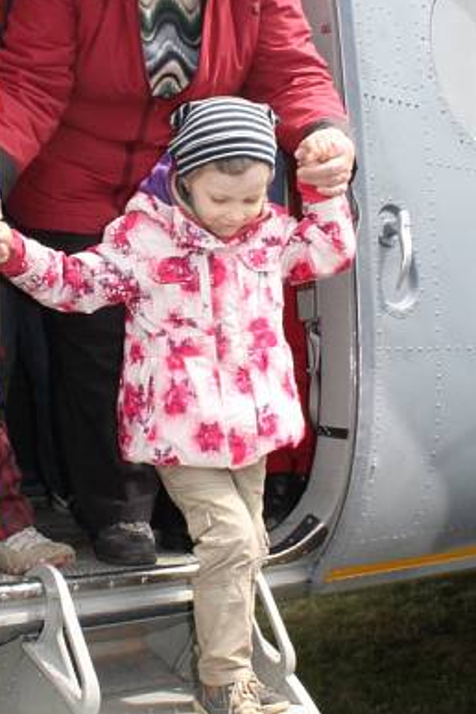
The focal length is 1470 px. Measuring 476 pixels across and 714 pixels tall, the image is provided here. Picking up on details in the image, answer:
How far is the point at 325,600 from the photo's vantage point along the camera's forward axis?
7177 millimetres

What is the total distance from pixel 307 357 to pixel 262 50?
782 mm

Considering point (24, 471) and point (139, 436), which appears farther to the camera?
point (24, 471)

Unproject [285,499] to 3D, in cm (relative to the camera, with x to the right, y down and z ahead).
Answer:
(12, 35, 369)

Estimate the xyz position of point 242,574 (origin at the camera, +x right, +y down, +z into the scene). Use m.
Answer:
(0.01, 0.43, 2.97)

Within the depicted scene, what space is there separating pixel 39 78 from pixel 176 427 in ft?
2.63

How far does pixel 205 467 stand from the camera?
9.71 ft

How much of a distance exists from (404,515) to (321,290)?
0.56m

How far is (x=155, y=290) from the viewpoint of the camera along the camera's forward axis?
9.75 ft

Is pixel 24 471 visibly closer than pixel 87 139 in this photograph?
No

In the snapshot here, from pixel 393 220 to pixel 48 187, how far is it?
2.69 feet

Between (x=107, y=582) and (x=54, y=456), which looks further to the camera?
(x=54, y=456)

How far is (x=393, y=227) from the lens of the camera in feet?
11.4

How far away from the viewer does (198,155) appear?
283cm

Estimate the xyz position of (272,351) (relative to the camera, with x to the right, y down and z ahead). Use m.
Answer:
(0.07, -0.01, 3.03)

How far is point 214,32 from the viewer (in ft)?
10.4

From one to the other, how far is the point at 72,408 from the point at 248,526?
1.91 ft

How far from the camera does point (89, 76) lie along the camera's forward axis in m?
3.15

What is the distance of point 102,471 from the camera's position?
3298mm

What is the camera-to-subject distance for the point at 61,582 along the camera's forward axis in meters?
2.79

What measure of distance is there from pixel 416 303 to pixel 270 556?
697 millimetres
